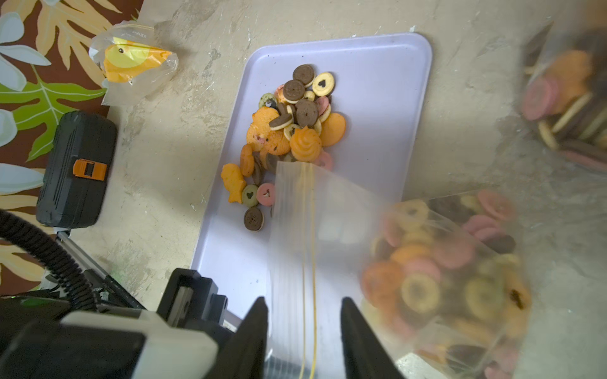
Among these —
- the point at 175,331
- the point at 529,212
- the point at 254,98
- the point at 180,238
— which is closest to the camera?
the point at 175,331

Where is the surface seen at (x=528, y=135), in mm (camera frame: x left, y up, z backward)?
(-210, 46, -197)

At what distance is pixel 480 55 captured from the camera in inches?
8.77

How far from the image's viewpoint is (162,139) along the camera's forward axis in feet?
1.433

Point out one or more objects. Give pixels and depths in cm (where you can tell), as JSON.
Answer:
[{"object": "tray", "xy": [377, 81], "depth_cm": 26.2}, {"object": "ziploc bag", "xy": [328, 213]}]

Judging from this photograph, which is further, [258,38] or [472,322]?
[258,38]

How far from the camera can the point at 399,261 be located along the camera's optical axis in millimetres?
179

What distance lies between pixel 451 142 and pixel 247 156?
0.249 meters

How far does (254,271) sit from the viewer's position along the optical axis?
11.59 inches

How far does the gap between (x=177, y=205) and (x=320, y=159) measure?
28.4 centimetres

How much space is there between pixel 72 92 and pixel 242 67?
0.507 meters

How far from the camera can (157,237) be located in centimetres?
39.6

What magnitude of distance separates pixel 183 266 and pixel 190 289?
0.261 m

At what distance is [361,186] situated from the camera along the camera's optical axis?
25.0 centimetres

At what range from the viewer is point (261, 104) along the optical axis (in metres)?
0.306

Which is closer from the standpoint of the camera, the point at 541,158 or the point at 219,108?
the point at 541,158

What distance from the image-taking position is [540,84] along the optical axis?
0.176 metres

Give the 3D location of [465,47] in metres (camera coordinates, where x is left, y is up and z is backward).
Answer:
(-0.177, 0.143, -0.230)
